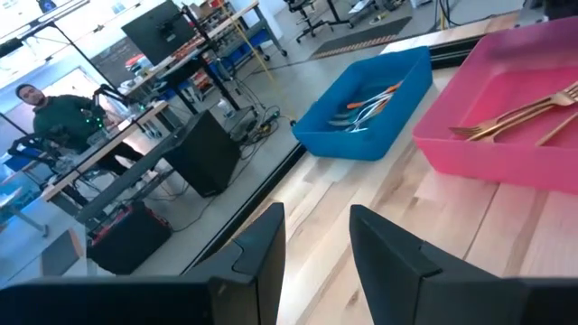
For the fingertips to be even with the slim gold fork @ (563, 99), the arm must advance 10.6 inches.
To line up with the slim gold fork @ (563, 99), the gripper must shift right.
